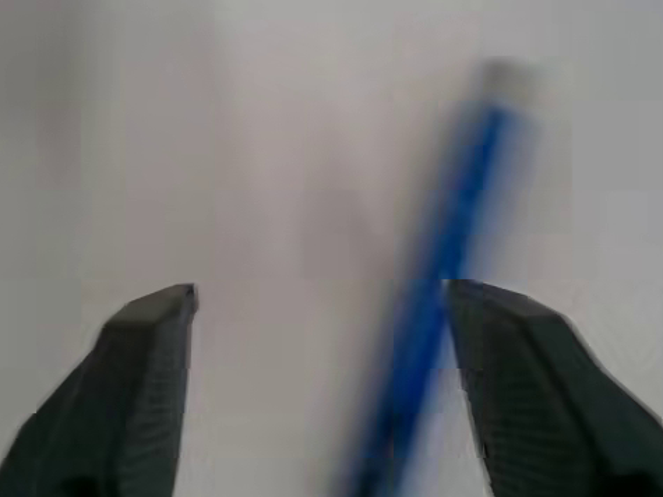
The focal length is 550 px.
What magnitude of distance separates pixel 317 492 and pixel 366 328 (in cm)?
3.9

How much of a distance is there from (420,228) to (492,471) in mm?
72

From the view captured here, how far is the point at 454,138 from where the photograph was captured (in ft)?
0.498

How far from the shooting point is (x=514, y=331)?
0.075m

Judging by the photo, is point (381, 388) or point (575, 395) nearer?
point (575, 395)

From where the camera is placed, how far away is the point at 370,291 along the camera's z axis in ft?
0.454

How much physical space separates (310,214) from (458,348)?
2.35 inches

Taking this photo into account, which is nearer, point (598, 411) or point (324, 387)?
point (598, 411)

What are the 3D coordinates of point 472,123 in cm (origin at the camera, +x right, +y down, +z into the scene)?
(3.8, -3.4, 15.4)

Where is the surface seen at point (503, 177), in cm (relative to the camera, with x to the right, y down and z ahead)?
(4.4, -1.8, 14.7)

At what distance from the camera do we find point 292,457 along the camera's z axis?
12.3 cm

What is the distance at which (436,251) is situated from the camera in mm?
141

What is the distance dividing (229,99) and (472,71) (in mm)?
70

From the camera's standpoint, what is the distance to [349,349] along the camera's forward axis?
0.437 feet

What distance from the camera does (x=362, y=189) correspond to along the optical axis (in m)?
0.148

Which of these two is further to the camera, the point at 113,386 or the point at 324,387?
the point at 324,387

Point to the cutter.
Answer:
(429,299)

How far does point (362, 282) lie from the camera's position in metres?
0.139
